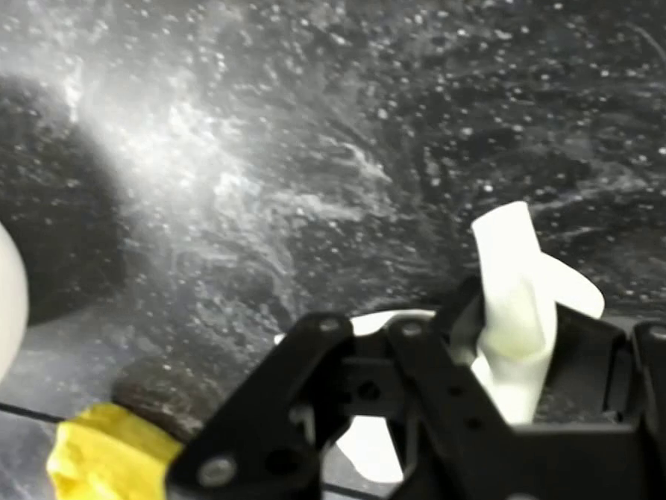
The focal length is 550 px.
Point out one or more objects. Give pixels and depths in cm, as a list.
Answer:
- towel (509, 254): 15.0 cm

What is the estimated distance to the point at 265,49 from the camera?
0.539ft

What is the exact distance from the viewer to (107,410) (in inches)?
9.73

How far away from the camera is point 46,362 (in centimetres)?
25.5

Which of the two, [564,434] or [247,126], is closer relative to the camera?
[564,434]

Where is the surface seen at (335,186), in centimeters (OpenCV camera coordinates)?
(0.1, -2.1, 17.8)

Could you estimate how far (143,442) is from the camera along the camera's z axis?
0.239 metres

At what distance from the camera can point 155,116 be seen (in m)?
0.185

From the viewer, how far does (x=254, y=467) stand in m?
0.087

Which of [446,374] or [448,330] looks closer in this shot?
[446,374]

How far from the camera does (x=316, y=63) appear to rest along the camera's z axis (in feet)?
0.530

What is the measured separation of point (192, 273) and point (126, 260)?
27 millimetres

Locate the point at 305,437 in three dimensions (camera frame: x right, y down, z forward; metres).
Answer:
(-0.004, 0.032, 0.094)

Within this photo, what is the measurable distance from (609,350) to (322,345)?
6.4cm

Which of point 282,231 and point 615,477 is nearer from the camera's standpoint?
point 615,477

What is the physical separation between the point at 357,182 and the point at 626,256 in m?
0.087

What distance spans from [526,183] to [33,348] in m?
0.219

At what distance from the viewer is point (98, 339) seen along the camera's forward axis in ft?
0.787
